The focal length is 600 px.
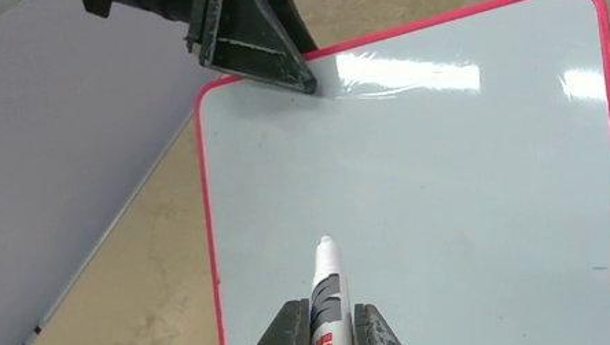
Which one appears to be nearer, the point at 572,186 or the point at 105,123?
the point at 572,186

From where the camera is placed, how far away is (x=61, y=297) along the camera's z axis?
0.847 metres

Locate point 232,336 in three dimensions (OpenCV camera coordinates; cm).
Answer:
(-6.3, 14.5, 52.4)

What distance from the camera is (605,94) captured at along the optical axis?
349 mm

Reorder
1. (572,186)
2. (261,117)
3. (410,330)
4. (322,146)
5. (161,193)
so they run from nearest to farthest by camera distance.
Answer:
1. (572,186)
2. (410,330)
3. (322,146)
4. (261,117)
5. (161,193)

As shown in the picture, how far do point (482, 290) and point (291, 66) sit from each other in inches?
8.49

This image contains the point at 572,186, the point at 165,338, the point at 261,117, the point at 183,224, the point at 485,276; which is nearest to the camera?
the point at 572,186

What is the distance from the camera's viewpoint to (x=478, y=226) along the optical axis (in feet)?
1.299

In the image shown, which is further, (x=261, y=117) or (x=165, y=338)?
(x=165, y=338)

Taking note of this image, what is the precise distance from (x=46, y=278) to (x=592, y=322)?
736 mm

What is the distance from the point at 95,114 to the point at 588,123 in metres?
0.687

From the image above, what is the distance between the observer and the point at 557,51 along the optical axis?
366 mm

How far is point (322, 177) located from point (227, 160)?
0.102 metres

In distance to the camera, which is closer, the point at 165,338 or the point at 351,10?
the point at 165,338

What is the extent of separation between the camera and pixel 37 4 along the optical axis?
78.8 centimetres

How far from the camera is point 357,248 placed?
0.450 metres

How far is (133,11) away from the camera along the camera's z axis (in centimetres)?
87.2

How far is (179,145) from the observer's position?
2.839 ft

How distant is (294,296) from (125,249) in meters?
0.379

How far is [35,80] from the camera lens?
80.0 centimetres

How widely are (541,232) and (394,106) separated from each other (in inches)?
5.40

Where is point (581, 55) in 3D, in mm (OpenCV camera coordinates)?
(169, -71, 357)

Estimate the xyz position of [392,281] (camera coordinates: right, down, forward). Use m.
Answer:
(0.064, 0.080, 0.431)
